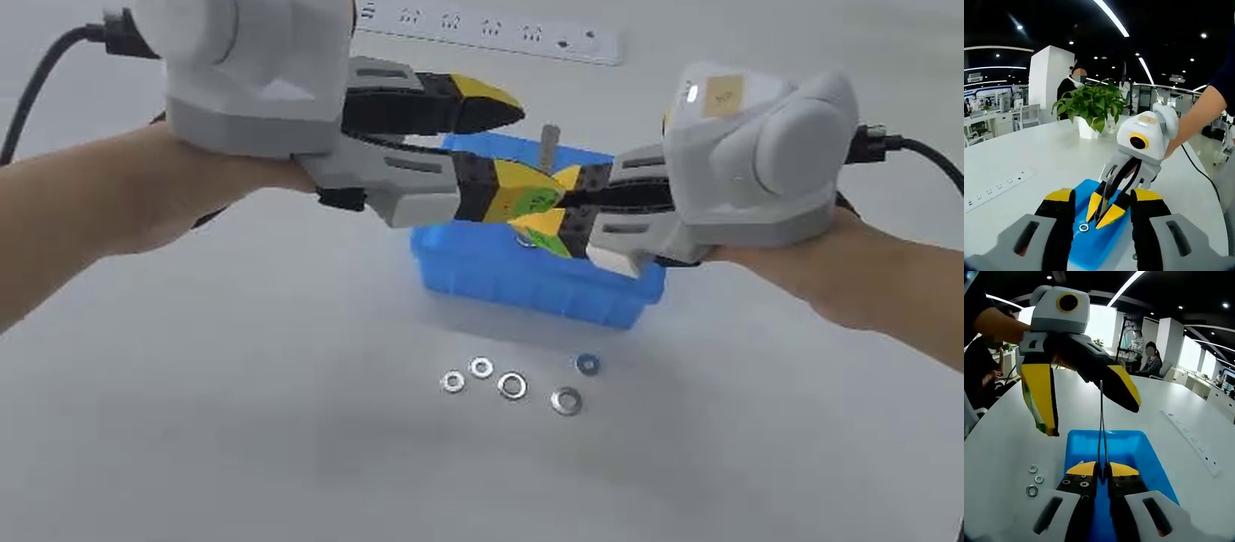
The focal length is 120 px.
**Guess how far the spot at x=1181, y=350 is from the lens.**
I'd estimate 3.55 metres.

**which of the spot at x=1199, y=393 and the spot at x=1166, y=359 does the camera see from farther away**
It would be the spot at x=1166, y=359.

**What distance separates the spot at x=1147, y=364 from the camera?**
Estimated at 2.00 metres.

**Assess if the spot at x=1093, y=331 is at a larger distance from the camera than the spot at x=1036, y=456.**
yes

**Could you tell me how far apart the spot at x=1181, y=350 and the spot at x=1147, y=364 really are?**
About 3.17 metres apart.

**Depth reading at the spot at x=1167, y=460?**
0.19 metres from the camera.

